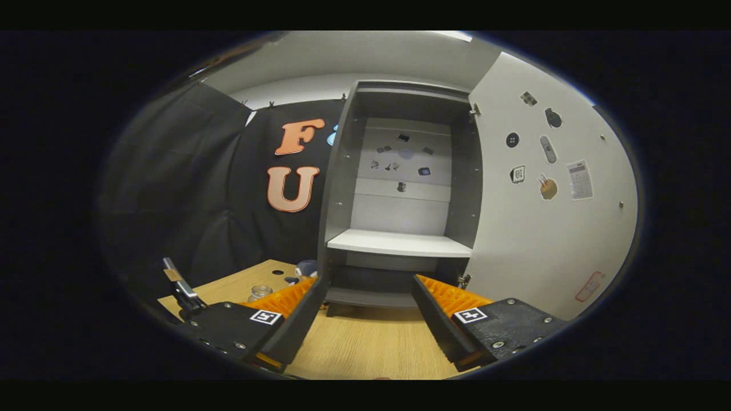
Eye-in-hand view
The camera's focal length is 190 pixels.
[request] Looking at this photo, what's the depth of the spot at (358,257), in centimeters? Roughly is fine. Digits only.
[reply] 79
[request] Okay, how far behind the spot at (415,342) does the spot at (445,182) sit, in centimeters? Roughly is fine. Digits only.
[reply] 32
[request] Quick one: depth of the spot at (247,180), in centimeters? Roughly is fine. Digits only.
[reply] 103
